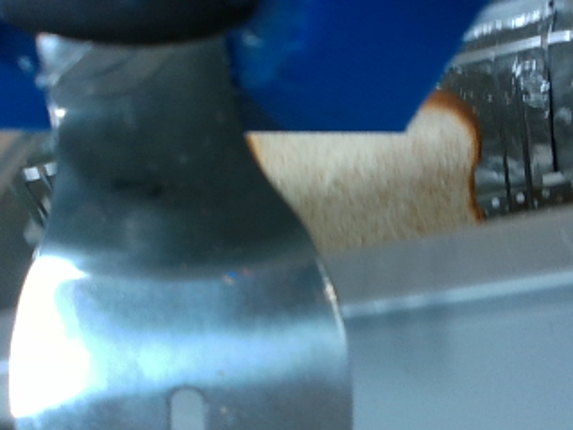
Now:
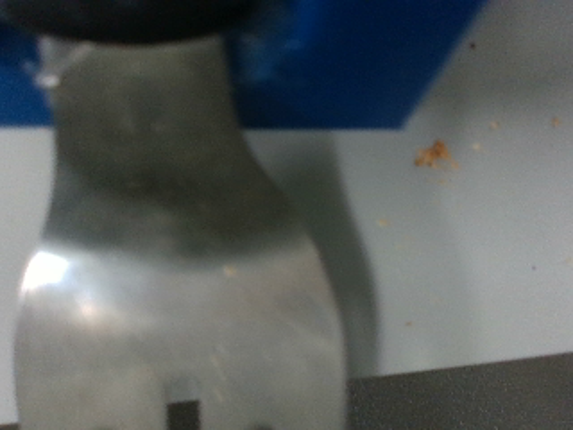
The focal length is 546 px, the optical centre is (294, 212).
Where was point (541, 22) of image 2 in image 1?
out of view
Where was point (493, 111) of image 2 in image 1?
out of view
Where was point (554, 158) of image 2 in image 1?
out of view
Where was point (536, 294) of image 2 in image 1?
out of view
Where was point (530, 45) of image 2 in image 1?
out of view
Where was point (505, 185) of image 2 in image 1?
out of view
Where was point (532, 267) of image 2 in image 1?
out of view
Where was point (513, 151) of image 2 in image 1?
out of view
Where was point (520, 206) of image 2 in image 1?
out of view
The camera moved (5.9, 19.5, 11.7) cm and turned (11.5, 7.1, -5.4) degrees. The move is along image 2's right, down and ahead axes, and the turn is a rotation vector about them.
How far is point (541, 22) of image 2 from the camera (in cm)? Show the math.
Match in image 1: out of view, so can't triangulate
Estimated depth ≈ 7.7 cm
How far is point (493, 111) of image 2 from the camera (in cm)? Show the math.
Match in image 1: out of view, so can't triangulate
Estimated depth ≈ 8.2 cm
